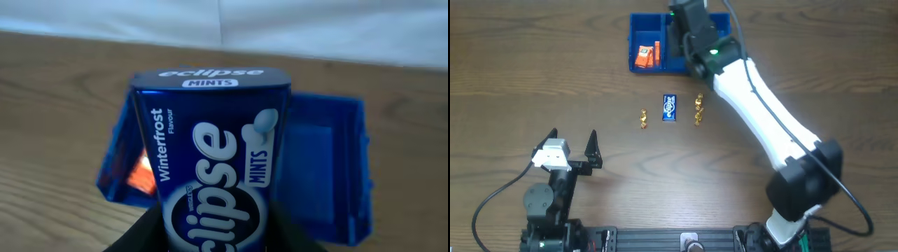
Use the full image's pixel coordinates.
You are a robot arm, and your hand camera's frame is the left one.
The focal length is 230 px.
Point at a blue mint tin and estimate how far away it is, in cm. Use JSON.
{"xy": [209, 146], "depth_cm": 5.8}
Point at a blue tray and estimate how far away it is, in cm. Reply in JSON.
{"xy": [329, 161], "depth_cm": 32.9}
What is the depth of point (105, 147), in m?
0.36
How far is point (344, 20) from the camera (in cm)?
31.6
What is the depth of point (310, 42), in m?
0.36
